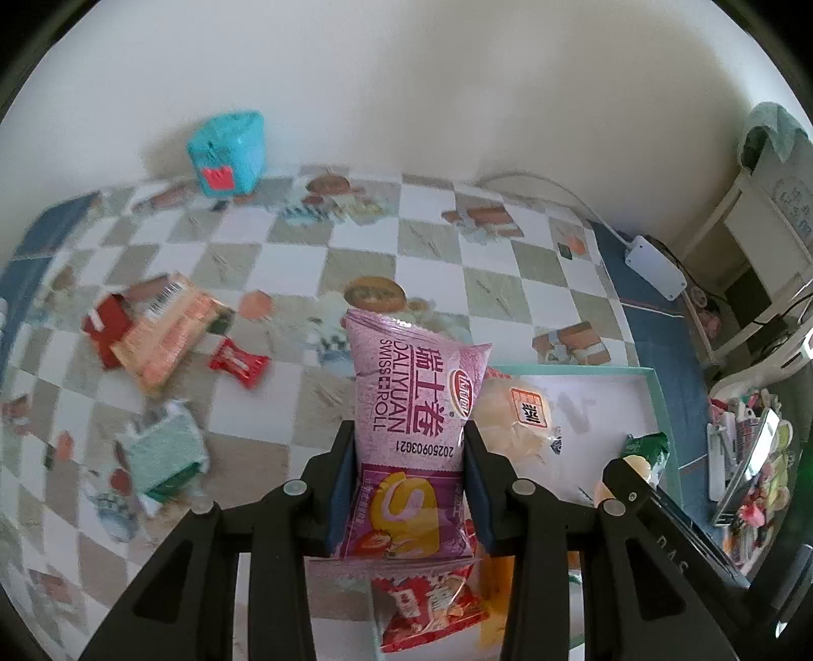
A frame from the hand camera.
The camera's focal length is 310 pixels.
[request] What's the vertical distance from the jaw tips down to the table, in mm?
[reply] 82 mm
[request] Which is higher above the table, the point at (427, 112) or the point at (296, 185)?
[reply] the point at (427, 112)
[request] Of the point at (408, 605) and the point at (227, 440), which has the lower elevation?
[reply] the point at (227, 440)
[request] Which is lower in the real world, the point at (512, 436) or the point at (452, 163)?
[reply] the point at (452, 163)
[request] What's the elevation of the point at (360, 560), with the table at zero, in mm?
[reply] 107 mm
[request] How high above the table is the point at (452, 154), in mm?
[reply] 39 mm
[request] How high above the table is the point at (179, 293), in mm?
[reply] 36 mm
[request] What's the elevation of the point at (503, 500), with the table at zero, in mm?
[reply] 133 mm
